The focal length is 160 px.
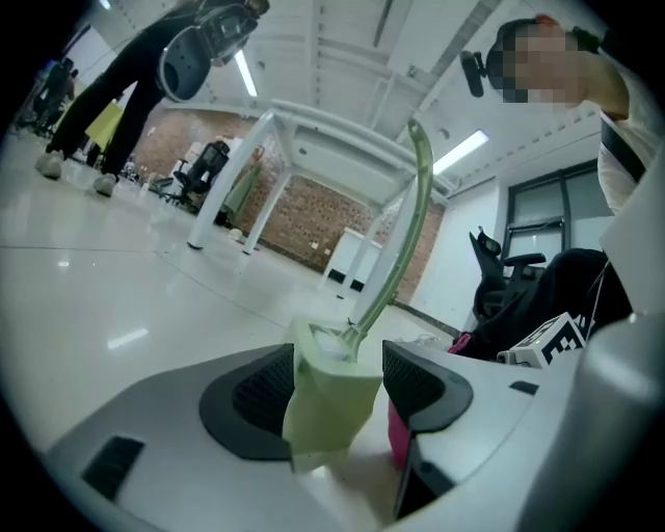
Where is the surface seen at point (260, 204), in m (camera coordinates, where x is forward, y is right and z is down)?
(2.501, -1.392, -1.107)

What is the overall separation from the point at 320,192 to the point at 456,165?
8.689 ft

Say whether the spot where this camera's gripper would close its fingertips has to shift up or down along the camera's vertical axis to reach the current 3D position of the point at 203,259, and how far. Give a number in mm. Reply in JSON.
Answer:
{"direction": "up", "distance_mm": 81}

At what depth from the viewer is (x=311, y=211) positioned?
8.627ft

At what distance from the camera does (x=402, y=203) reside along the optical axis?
1.977 ft

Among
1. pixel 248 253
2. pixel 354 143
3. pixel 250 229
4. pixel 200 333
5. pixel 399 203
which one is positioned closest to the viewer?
pixel 200 333

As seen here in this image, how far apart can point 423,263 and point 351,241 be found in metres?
1.705

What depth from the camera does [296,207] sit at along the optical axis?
102.09 inches

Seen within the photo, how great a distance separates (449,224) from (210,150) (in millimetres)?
4222

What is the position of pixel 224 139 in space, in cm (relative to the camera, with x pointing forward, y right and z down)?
(194.9, -200.5, -223.5)

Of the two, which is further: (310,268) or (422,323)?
(310,268)

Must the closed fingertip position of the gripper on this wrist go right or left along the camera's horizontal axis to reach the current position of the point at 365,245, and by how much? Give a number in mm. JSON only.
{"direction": "right", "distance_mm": 171}

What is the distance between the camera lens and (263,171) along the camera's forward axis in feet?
8.161

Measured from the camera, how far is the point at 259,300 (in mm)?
407

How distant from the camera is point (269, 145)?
2.481 metres

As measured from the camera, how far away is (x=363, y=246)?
3.537 ft

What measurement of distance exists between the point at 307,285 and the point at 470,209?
3074 millimetres

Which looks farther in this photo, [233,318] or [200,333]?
[233,318]

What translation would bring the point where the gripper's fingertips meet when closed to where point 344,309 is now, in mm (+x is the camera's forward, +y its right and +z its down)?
(672, 18, 161)

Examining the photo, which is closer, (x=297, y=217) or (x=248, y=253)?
(x=248, y=253)

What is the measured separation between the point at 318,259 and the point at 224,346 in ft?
8.189

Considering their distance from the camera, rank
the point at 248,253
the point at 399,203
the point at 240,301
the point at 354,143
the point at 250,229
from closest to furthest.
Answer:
the point at 240,301 < the point at 354,143 < the point at 248,253 < the point at 250,229 < the point at 399,203

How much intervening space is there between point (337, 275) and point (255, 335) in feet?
6.970

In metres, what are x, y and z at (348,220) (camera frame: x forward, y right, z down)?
(2.724, 0.164, -0.818)

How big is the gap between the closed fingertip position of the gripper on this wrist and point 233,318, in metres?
0.266

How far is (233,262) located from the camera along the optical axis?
63.2 centimetres

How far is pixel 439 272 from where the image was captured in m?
2.552
